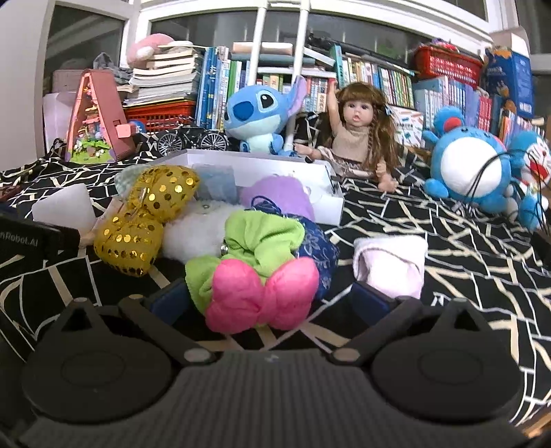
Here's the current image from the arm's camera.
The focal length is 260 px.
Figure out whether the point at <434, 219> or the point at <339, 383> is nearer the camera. the point at <339, 383>
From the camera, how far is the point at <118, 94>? around 0.552m
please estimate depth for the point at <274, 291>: around 0.142m
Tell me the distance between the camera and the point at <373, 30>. around 0.702m
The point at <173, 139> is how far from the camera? around 0.590m
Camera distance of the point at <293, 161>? around 0.502m
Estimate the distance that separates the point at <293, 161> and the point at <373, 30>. around 0.701m
